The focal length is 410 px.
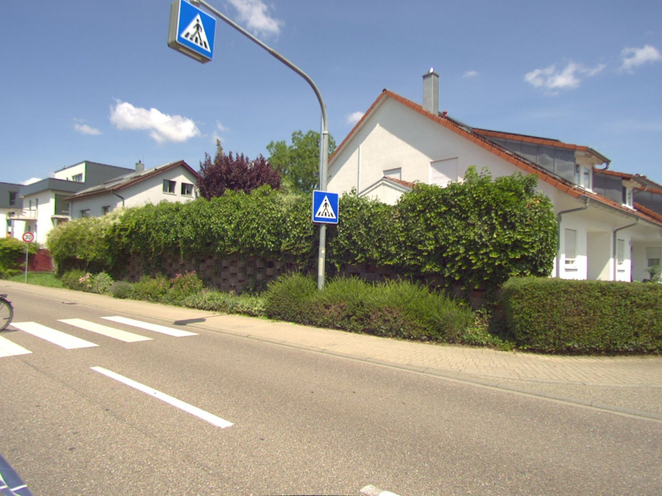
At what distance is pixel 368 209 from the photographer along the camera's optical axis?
391 inches

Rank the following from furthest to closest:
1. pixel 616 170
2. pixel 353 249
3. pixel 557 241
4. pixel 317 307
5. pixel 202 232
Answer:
pixel 616 170, pixel 202 232, pixel 353 249, pixel 317 307, pixel 557 241

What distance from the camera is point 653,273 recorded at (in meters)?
20.8

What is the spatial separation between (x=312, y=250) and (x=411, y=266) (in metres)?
2.87

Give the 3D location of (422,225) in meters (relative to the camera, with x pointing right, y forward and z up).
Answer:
(1.93, 8.86, 0.47)

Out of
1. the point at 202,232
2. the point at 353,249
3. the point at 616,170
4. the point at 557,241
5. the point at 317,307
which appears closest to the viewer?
the point at 557,241

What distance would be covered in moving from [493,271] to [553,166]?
8182 mm

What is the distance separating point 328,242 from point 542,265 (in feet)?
15.5

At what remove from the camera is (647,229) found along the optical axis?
67.6 ft

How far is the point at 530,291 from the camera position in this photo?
23.3 feet

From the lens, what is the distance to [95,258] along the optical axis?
18963 millimetres

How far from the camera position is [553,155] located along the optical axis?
14.3 metres

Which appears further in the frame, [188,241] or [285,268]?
[188,241]

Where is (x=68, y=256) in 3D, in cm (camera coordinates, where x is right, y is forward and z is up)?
(-1364, 2086, -45)

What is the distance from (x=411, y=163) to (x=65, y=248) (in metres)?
17.9

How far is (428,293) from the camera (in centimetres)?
851

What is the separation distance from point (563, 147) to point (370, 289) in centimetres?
932

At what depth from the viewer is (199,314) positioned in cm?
1142

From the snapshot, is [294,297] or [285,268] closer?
[294,297]

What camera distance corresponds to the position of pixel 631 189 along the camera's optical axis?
1909 cm

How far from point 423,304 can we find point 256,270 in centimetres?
612

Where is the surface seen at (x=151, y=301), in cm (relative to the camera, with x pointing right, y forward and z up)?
(-640, 1441, -187)

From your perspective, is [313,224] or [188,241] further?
[188,241]
